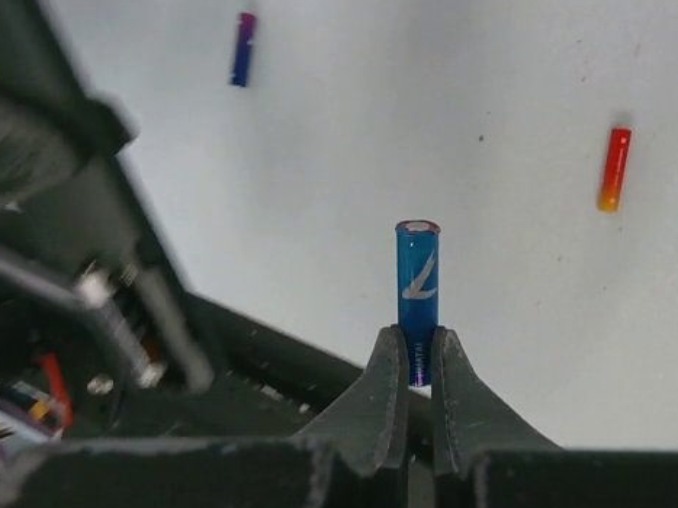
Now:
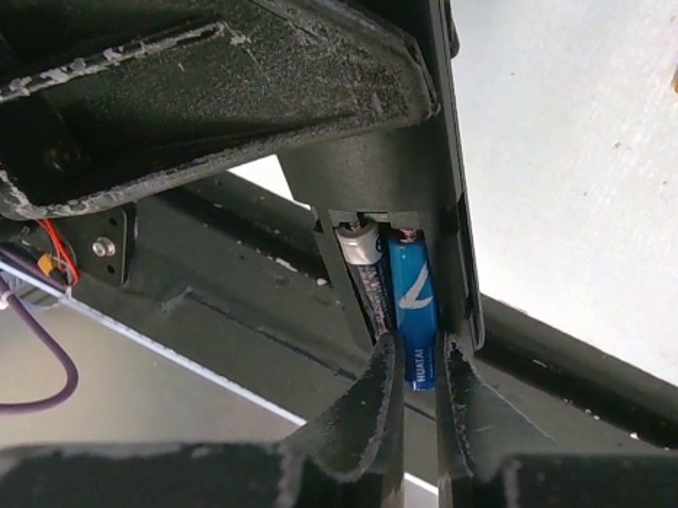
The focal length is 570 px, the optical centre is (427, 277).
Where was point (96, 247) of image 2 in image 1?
[91, 385]
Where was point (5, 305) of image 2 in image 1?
out of view
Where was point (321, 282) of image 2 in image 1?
[304, 408]
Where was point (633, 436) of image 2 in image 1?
out of view
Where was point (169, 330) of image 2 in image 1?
hidden
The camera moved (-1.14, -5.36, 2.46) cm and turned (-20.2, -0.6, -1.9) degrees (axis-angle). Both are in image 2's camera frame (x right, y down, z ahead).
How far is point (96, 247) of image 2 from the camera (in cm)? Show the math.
Same point in image 1: (91, 385)
Lens distortion: small
Without the rotation = (91, 385) rotated by (20.2, 0.6, 1.9) degrees = (99, 171)
Disparity in y = 171 - 247 = -76 px
Pixels from centre = 171 - 277 = -106 px
Depth = (focal length · move down - pixels from centre · move ahead) / disparity = (570 · (-5.36) - (-106) · 2.46) / (-76) = (-3055.2 - (-260.76)) / (-76) = -2794.44 / (-76) = 36.8 cm
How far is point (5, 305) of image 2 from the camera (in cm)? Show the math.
Same point in image 1: out of view, so can't triangulate
Depth by eye ≈ 44.3 cm
